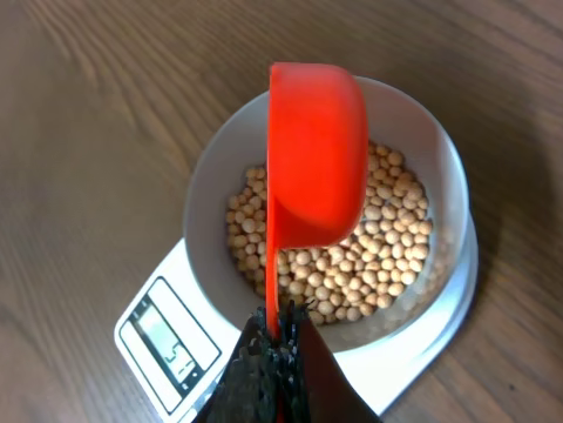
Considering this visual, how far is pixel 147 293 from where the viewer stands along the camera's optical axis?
0.25m

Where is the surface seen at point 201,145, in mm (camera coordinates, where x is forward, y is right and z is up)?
(291, -62, 51)

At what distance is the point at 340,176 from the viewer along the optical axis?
10.9 cm

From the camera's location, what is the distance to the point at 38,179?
13.73 inches

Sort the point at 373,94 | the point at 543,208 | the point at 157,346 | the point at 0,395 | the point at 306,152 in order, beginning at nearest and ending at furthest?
the point at 306,152 < the point at 373,94 < the point at 543,208 < the point at 157,346 < the point at 0,395

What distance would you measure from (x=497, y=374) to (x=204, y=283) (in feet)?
0.49

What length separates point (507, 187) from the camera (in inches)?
8.27

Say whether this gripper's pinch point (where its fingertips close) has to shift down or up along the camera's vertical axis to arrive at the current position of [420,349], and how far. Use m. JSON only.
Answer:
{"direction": "down", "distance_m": 0.028}

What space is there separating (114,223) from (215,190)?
15.2cm

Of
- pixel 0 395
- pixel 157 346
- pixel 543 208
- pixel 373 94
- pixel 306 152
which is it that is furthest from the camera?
pixel 0 395

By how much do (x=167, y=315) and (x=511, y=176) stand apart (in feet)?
0.72

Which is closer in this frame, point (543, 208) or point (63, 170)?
point (543, 208)

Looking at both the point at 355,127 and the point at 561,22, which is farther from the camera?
the point at 561,22

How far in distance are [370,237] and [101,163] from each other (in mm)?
249

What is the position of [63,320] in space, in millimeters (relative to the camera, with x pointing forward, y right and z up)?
(296, -174, -86)

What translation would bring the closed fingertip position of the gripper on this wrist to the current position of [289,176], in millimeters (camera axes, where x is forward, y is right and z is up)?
(12, 6, 44)

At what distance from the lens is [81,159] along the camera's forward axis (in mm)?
334

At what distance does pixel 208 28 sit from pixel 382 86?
21.9 cm

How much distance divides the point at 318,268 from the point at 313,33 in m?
0.18

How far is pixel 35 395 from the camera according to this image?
28.8 cm

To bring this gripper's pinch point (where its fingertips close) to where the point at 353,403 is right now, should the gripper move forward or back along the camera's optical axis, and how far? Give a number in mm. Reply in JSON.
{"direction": "back", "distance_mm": 38}

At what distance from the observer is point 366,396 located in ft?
0.61

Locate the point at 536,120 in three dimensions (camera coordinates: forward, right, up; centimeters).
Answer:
(21.3, 14.1, 5.0)

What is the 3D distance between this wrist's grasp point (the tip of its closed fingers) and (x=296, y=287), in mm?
86

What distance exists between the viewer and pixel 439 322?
0.17 metres

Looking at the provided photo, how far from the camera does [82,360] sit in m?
0.28
